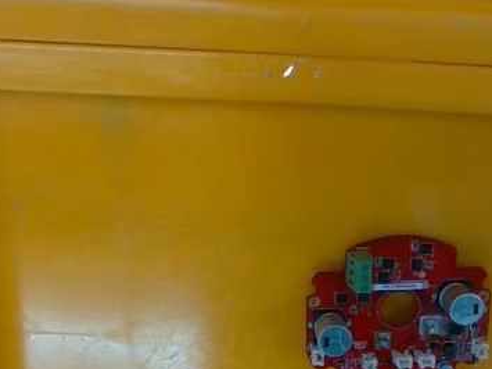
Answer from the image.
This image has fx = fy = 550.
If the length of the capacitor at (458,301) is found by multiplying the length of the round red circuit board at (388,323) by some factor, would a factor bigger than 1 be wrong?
yes
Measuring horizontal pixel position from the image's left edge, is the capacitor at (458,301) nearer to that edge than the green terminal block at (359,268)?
no
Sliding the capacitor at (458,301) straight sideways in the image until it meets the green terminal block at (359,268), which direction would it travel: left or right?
left
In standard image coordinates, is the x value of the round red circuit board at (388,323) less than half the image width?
no
